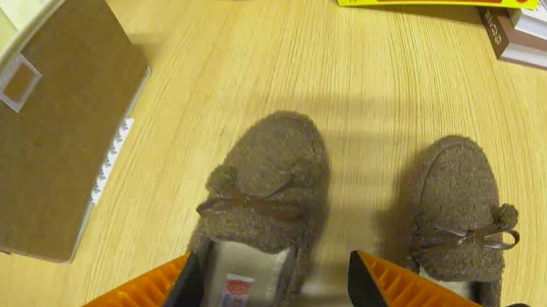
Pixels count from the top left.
the spot at (449, 118) distance from viewpoint (cm): 29.8
larger camera distance the spot at (519, 144) or the spot at (222, 225): spot at (519, 144)
the spot at (464, 92) depth (from camera) (cm): 30.9
